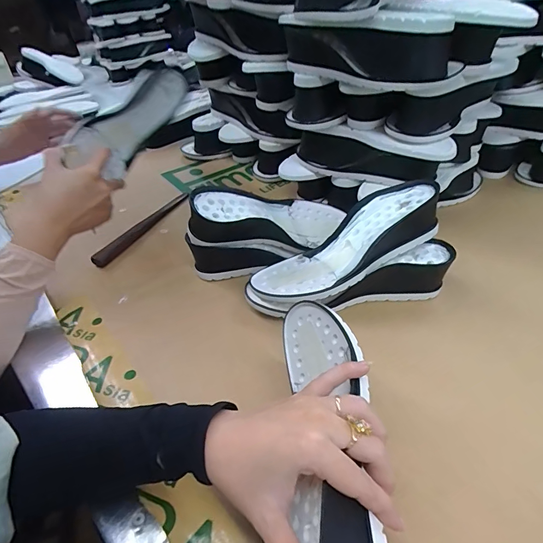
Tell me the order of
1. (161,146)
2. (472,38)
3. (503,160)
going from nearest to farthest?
(472,38) < (503,160) < (161,146)

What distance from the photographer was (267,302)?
46.1 centimetres

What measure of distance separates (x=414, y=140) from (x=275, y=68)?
245mm

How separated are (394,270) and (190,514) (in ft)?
1.024

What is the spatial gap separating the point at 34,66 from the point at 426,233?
4.403ft

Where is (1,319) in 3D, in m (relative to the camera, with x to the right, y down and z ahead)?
(-0.311, 0.055, 0.445)

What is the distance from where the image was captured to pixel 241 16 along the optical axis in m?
0.568

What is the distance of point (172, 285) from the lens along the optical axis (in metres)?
0.527

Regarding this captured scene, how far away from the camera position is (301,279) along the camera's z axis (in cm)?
46.7

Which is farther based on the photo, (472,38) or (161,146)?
(161,146)

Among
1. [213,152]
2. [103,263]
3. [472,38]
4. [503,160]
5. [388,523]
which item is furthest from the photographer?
[213,152]

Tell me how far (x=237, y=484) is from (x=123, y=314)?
1.014 feet

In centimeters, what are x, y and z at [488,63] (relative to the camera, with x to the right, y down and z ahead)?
(27.0, -26.0, 48.2)

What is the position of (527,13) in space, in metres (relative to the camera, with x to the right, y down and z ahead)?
(0.300, -0.301, 0.452)

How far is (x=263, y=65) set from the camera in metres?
0.599

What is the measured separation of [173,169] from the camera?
788 millimetres

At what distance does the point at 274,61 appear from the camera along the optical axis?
58.8 cm

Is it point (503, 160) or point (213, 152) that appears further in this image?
point (213, 152)

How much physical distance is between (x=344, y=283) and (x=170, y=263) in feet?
0.860

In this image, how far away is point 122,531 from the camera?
30.6 centimetres

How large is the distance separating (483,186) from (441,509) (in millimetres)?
559

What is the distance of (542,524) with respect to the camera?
0.921 ft
